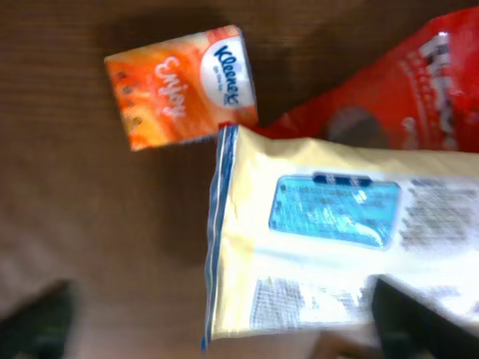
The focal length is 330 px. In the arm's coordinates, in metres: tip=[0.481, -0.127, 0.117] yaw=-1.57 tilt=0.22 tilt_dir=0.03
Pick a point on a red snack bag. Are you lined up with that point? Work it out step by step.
Red snack bag: at (415, 104)
Where the gripper would land: (223, 216)
Gap right in the picture ≈ 0.101 m
Gap up in the picture ≈ 0.056 m
Picture right, in the arm's axes = (cos(yaw), sin(yaw)) = (cos(-1.57), sin(-1.57)) = (0.001, -1.000)
Picture up, in the arm's axes = (-sin(yaw), cos(yaw)) = (1.000, 0.001)
Move = gap right × picture right + gap up × picture up = 0.101 × (0.001, -1.000) + 0.056 × (1.000, 0.001) = (0.056, -0.101) m
Goal = tip + move = (0.481, -0.127) + (0.056, -0.101) = (0.537, -0.228) m
Distance to move = √(0.056² + (-0.101)²) = 0.115 m
Lined up (within 0.02 m)? 0.115 ≥ 0.02, so no
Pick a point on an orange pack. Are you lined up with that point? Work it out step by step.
Orange pack: at (180, 78)
Where the gripper would land: (223, 216)
Gap right in the picture ≈ -0.024 m
Gap up in the picture ≈ 0.067 m
Picture right, in the arm's axes = (cos(yaw), sin(yaw)) = (cos(-1.57), sin(-1.57)) = (0.001, -1.000)
Picture up, in the arm's axes = (-sin(yaw), cos(yaw)) = (1.000, 0.001)
Move = gap right × picture right + gap up × picture up = -0.024 × (0.001, -1.000) + 0.067 × (1.000, 0.001) = (0.067, 0.024) m
Goal = tip + move = (0.481, -0.127) + (0.067, 0.024) = (0.548, -0.103) m
Distance to move = √(0.067² + 0.024²) = 0.071 m
Lined up (within 0.02 m)? 0.071 ≥ 0.02, so no
